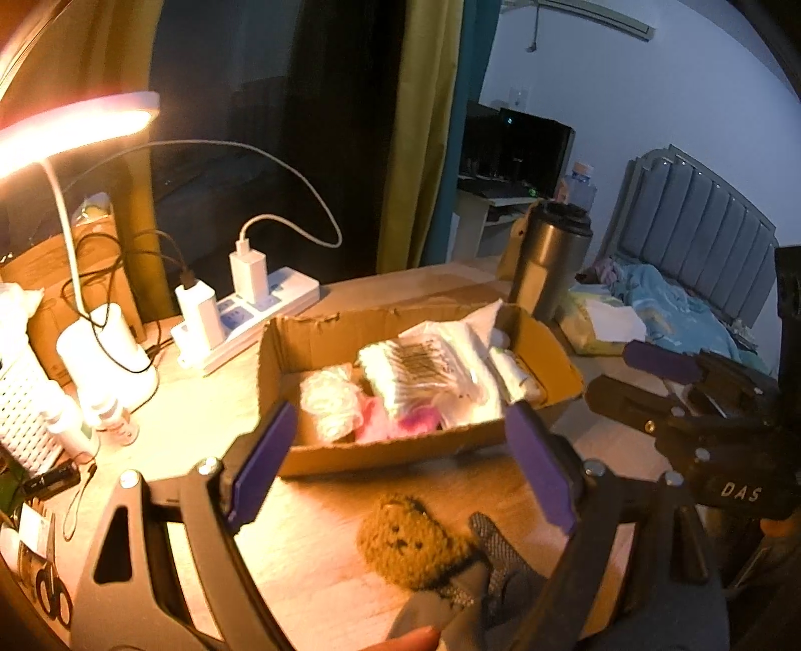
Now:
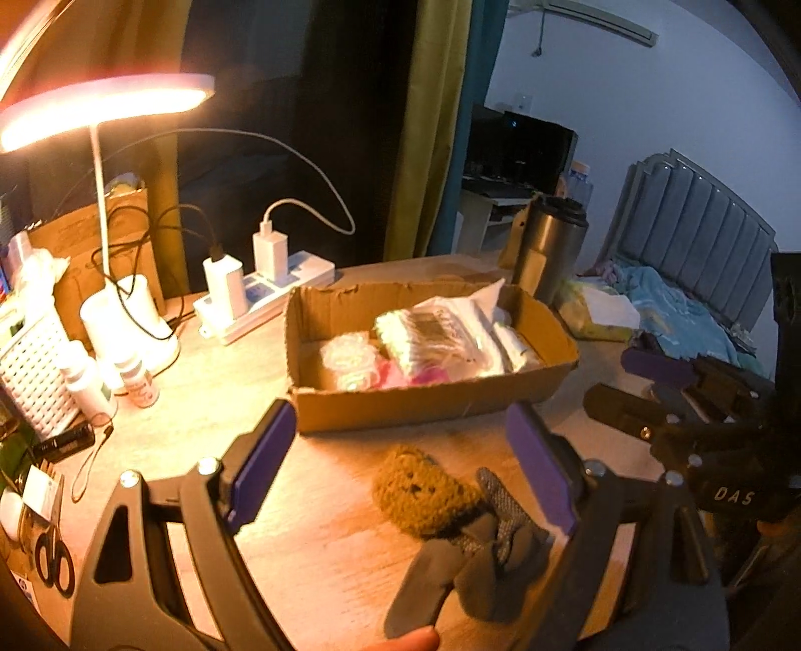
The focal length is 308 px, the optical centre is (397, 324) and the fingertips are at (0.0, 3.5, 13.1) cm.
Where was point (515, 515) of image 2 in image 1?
[509, 561]
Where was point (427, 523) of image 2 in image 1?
[414, 579]
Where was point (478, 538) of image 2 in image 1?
[468, 591]
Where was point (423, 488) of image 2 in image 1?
[410, 544]
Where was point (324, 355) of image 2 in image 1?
[302, 396]
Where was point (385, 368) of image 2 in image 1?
[369, 408]
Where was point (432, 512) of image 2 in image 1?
[419, 569]
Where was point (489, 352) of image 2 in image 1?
[485, 385]
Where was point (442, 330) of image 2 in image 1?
[432, 364]
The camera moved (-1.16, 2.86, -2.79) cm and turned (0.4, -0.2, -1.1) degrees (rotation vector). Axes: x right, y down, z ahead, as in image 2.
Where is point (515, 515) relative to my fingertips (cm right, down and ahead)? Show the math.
In image 1: (509, 561)
Lens distortion: too large to triangulate
Depth by eye: about 18.8 cm
Right of the camera: about 8.9 cm
Down from the camera: about 14.4 cm
From the fingertips = (right, down, depth) - fingertips = (8.9, 14.4, 18.8) - (0.0, 3.5, 13.1) = (8.9, 10.9, 5.7) cm
Between the fingers? no
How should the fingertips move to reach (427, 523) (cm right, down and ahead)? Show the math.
In image 1: (414, 579)
Lens distortion: too large to triangulate
Depth by eye: about 16.7 cm
Right of the camera: about 1.9 cm
Down from the camera: about 12.8 cm
From the fingertips = (right, down, depth) - fingertips = (1.9, 12.8, 16.7) - (0.0, 3.5, 13.1) = (1.9, 9.3, 3.6) cm
Between the fingers? no
